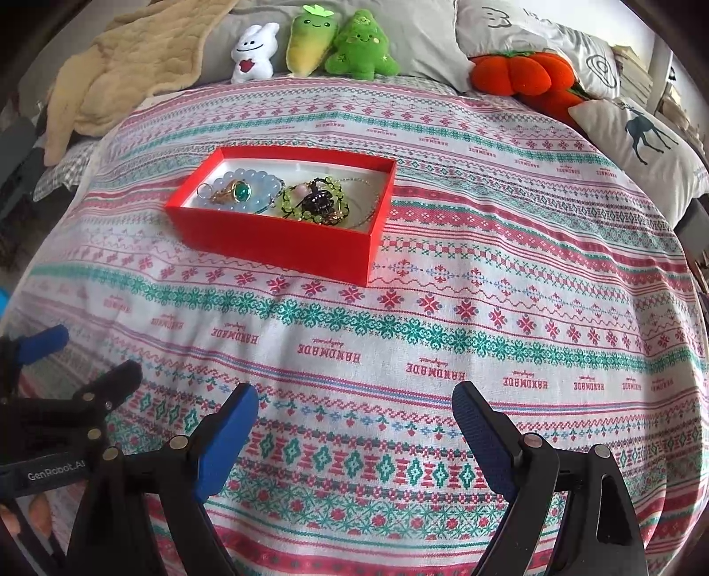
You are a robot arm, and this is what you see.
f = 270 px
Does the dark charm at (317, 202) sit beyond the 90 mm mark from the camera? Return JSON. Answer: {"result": true}
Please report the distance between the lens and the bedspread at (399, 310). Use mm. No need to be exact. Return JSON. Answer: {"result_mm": 189}
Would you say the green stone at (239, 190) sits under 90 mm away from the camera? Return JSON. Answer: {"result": false}
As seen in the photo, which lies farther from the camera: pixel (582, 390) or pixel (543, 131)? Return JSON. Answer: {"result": "pixel (543, 131)"}
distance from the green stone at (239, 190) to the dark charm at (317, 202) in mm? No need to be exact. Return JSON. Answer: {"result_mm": 70}
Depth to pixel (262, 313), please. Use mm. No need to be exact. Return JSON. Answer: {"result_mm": 188}
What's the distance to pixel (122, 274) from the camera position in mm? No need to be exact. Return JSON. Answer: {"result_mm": 187}
